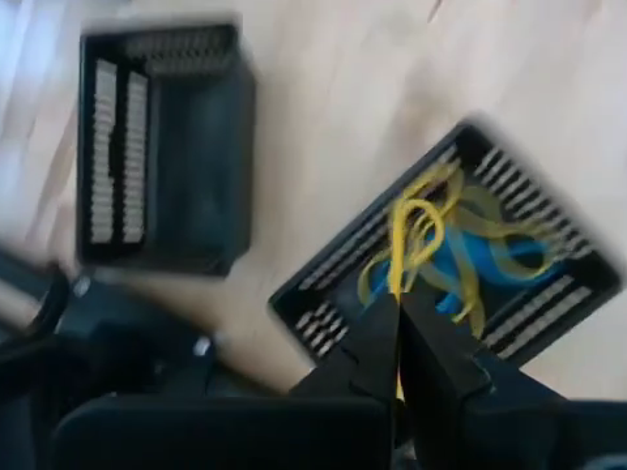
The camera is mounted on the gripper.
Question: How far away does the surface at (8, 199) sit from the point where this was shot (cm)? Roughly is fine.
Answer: approximately 38 cm

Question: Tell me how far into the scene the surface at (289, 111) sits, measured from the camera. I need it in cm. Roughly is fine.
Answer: approximately 30 cm

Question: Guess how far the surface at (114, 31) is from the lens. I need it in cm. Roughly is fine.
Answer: approximately 28 cm

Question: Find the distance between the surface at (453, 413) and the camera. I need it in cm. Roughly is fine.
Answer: approximately 6 cm

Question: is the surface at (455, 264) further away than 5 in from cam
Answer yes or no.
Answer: yes

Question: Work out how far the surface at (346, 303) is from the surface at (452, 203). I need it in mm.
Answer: approximately 96 mm

